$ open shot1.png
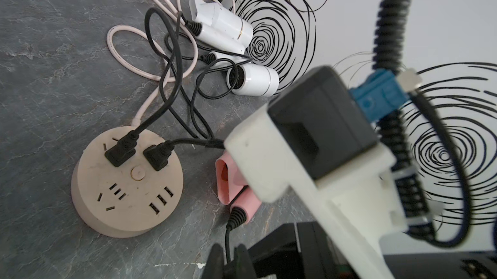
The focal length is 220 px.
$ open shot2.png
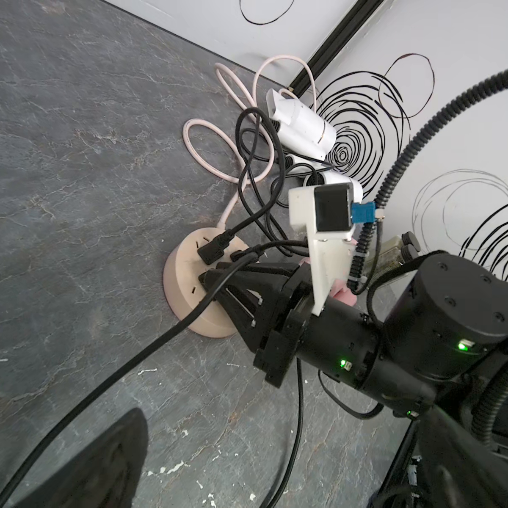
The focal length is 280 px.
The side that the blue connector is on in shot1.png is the right.
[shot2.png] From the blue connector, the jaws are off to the left as seen in the photo.
